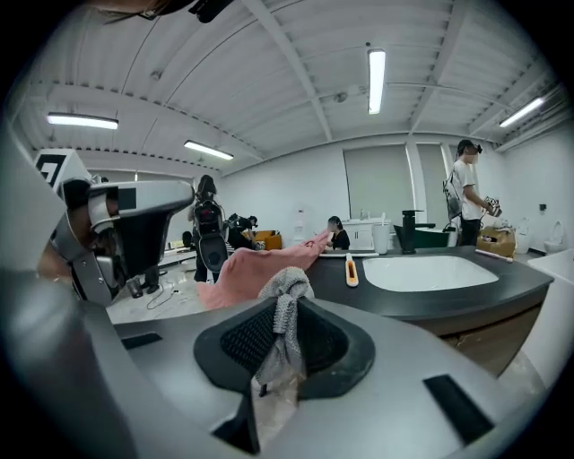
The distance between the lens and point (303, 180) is 3286 mm.
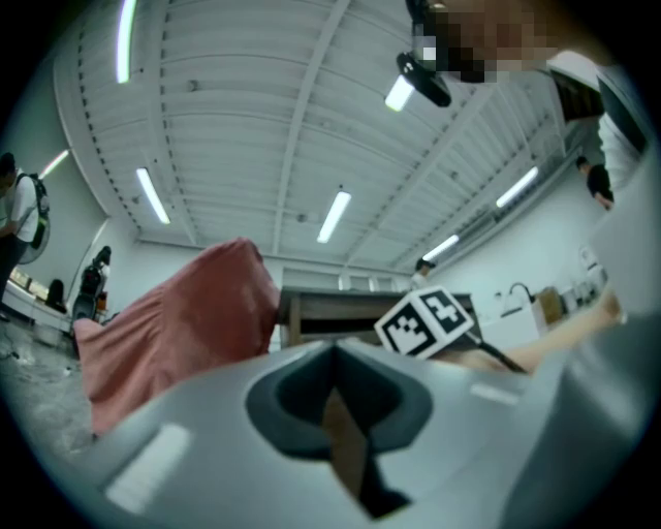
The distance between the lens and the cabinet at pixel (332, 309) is 326 mm.
